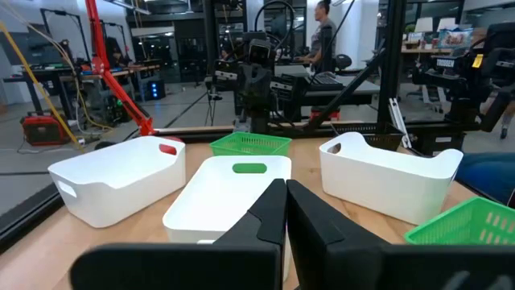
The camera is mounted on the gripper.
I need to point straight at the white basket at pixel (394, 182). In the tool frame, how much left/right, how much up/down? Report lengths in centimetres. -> right: 18.0 cm / down: 11.6 cm
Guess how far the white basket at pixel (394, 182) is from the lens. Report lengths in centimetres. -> 36.6 cm
